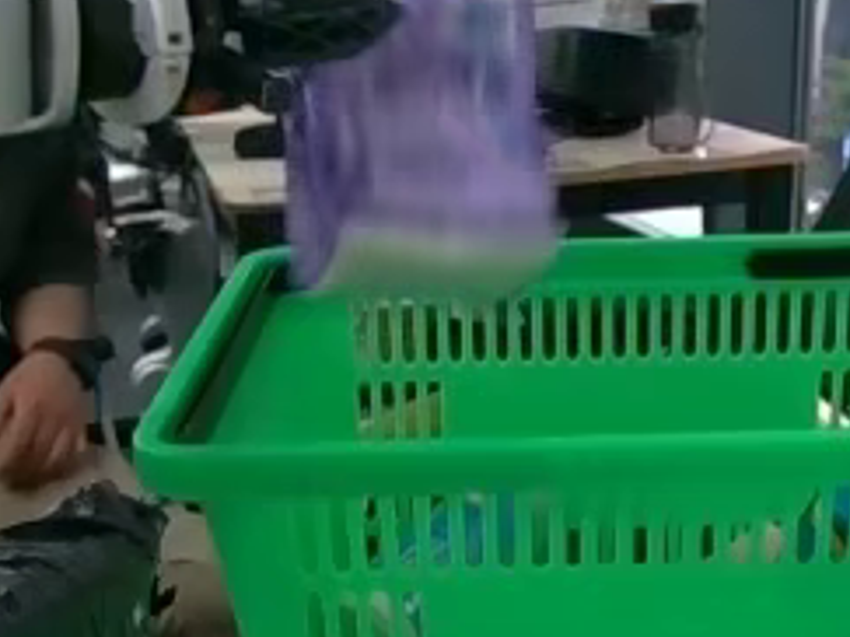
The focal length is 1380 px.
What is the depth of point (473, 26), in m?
0.552
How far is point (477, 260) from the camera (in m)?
0.601
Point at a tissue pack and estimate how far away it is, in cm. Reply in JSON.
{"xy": [418, 131], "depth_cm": 55.8}
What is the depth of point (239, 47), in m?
0.485
